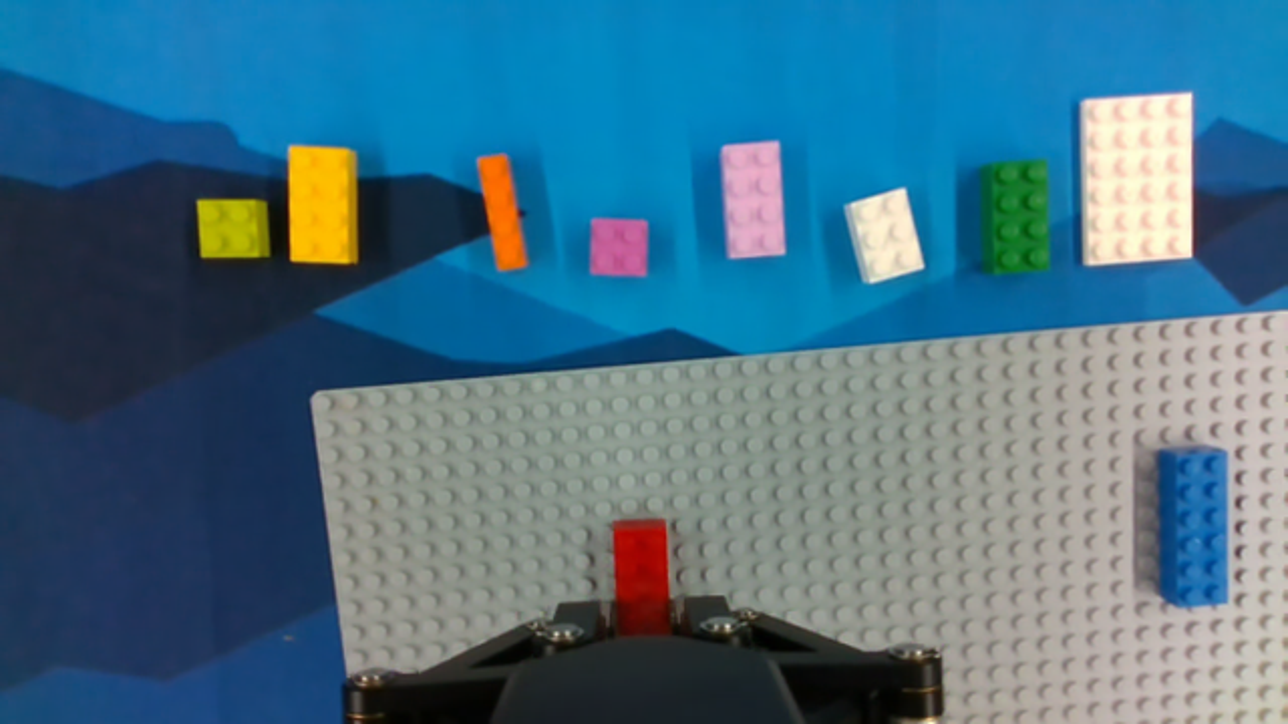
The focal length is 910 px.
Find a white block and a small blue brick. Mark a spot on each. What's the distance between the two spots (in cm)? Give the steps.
White block: at (1138, 127), depth ≈ 26.9 cm
Small blue brick: at (1192, 465), depth ≈ 27.2 cm
Gap in the image plane ≈ 10.2 cm
Depth gap = 27.2 - 26.9 = 0.3 cm
Straight-line distance = √(gap in the image plane² + depth gap²) = √(10.2² + 0.3²) = 10.2 cm
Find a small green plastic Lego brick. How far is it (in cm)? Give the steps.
Pixel: (1017, 228)
Edge pixels: (1014, 161), (1017, 272)
Size in pixels = √((1017 - 1014)² + (272 - 161)²) = 111 px
Actual size ≈ 3.2 cm
Distance from the camera = focal length × actual size / size in pixels = 910 × 3.2 / 111 = 26.2 cm
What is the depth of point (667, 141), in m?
0.268
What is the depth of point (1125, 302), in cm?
27.8
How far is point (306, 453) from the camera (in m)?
0.277
